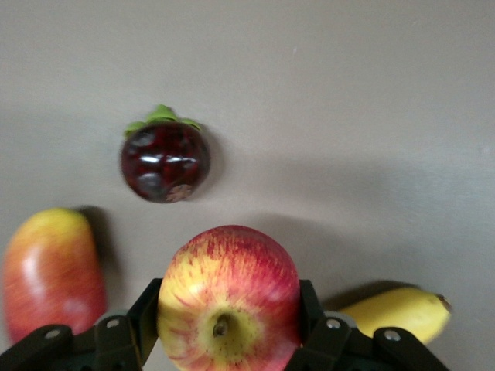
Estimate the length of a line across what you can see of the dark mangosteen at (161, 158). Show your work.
Actual size ≈ 5.9 cm
Edge pixels: (126, 183), (200, 132)
Apparent size = √((200 - 126)² + (183 - 132)²) = 90 px
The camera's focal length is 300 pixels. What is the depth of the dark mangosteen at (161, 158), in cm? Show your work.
Distance = focal length × actual size / apparent size = 300 × 5.9 / 90 = 19.7 cm
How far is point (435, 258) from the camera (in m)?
0.24
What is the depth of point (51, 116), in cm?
24.1
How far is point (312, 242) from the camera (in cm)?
24.0
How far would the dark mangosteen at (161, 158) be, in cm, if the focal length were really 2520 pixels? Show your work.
Distance = focal length × actual size / apparent size = 2520 × 5.9 / 90 = 165.2 cm
